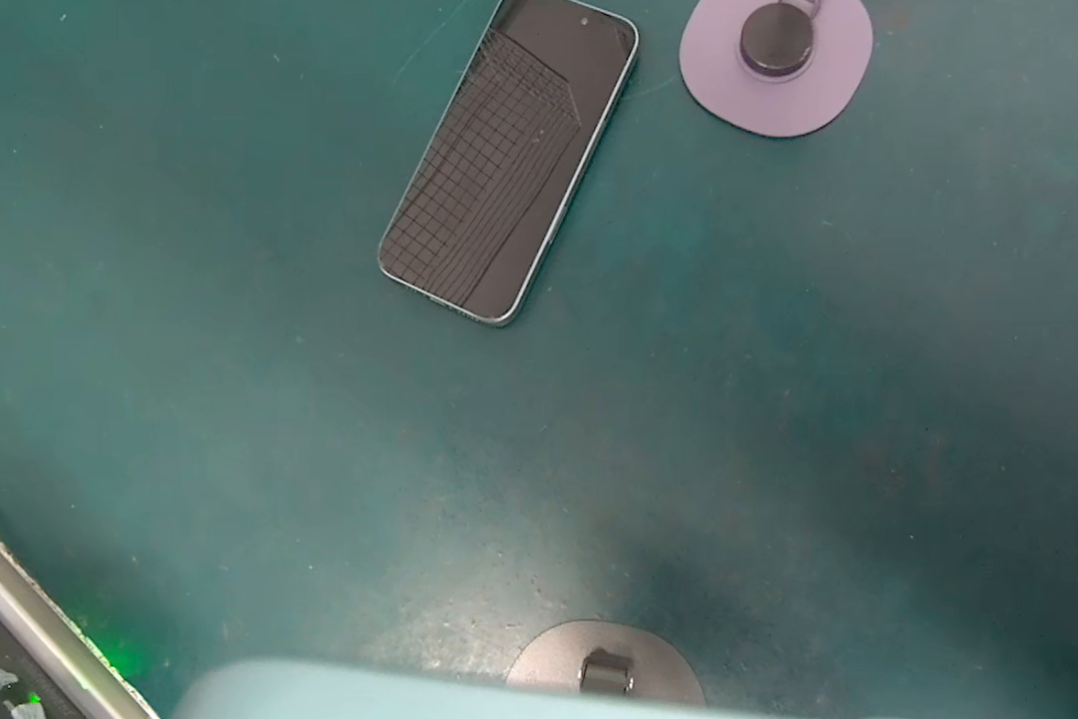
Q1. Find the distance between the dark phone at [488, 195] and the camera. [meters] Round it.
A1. 0.31

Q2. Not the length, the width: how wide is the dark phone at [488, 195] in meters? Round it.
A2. 0.07

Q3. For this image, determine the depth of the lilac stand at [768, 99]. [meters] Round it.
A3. 0.30

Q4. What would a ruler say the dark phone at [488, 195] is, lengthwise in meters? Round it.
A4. 0.15

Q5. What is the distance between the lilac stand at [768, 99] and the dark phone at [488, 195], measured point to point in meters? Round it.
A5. 0.13

